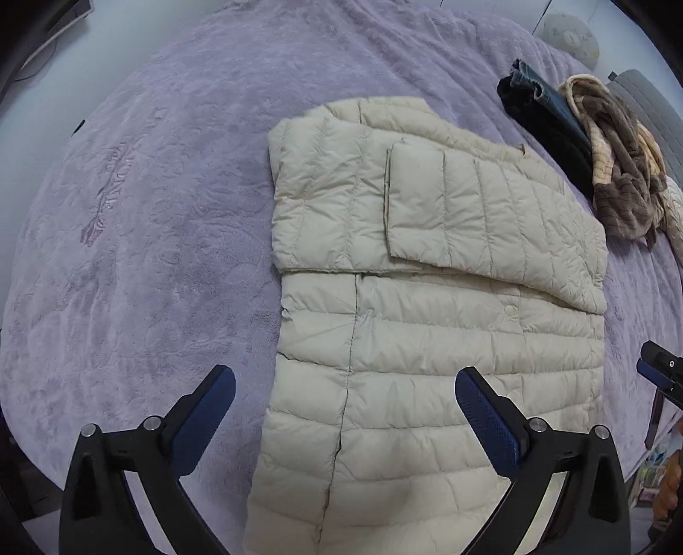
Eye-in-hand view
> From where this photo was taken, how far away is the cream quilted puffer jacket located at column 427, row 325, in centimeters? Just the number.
18.9
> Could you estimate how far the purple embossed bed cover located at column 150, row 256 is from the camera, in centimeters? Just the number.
19.8
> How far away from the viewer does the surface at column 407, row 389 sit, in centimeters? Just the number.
17.0
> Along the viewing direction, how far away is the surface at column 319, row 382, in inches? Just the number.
6.5
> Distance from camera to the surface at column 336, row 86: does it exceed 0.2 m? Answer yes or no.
Yes
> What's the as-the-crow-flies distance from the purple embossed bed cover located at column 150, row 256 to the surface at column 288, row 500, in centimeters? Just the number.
23.6
